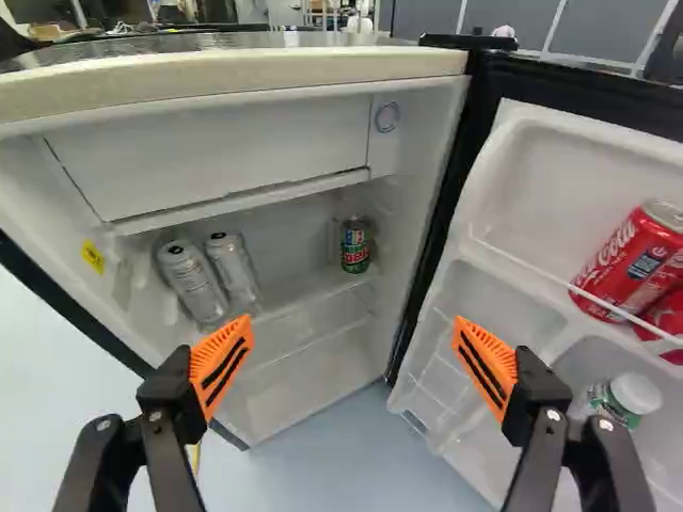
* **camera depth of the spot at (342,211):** 58.0 centimeters
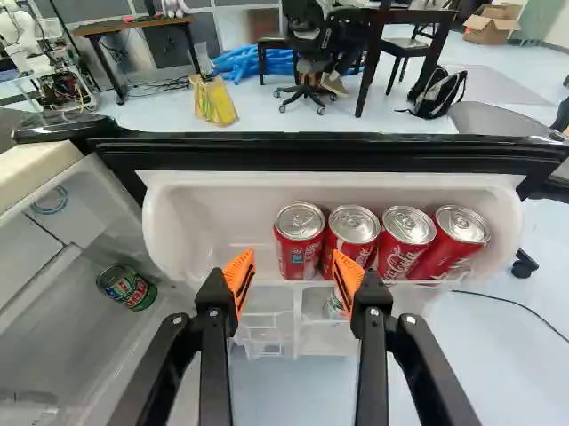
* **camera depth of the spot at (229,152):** 20.0 centimeters
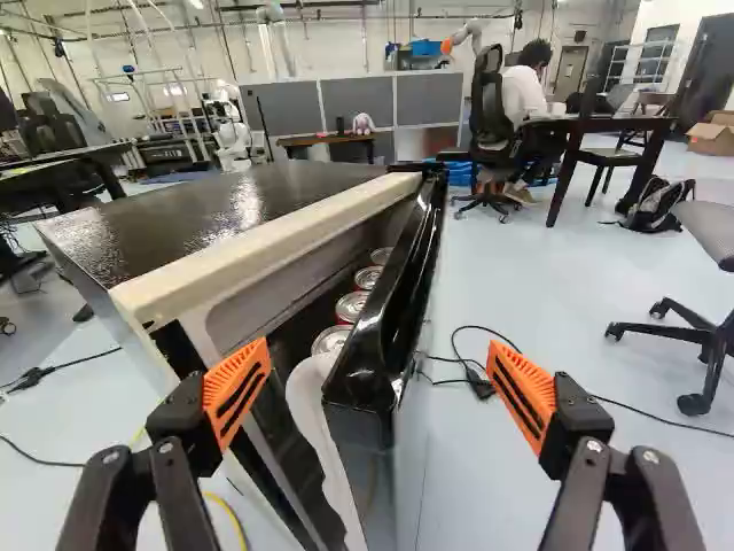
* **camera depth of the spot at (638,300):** 139.8 centimeters
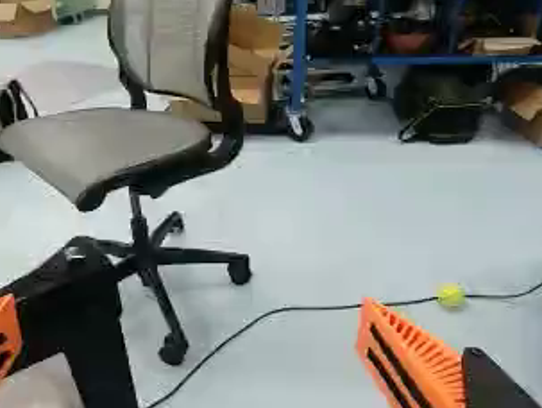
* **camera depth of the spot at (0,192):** 184.8 centimeters
